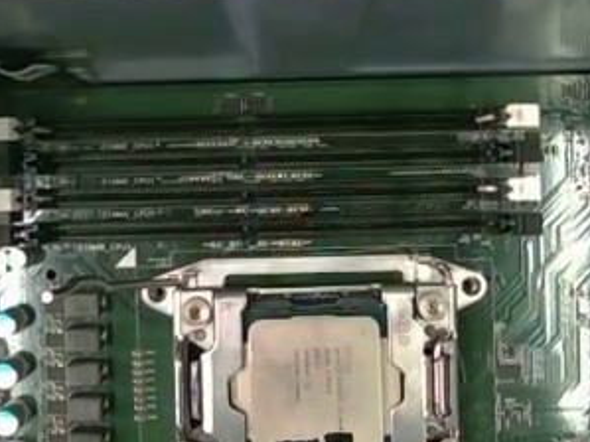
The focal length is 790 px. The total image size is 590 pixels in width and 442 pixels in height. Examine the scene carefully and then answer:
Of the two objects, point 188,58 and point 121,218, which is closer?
point 188,58

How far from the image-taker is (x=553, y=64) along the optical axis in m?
0.216

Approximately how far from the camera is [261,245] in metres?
0.236

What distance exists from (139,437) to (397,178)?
0.110 m

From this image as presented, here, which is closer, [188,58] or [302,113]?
[188,58]

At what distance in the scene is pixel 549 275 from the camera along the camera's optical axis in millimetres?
239

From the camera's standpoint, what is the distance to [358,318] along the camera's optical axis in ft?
0.754

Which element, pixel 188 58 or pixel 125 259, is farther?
pixel 125 259

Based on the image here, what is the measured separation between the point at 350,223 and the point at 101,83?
8.6 cm

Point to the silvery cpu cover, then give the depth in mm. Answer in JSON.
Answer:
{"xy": [194, 369], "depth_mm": 234}

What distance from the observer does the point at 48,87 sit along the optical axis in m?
0.232

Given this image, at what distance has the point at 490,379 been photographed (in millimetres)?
240

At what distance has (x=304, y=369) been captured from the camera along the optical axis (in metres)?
0.230

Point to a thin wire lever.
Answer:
(121, 285)

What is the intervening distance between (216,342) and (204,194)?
44 mm

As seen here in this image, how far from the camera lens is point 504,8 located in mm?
153

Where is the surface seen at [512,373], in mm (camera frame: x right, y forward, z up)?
(65, 240, -46)

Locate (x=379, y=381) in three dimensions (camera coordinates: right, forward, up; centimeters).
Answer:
(2.4, 23.1, -4.6)

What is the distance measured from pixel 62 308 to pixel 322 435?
0.282 feet
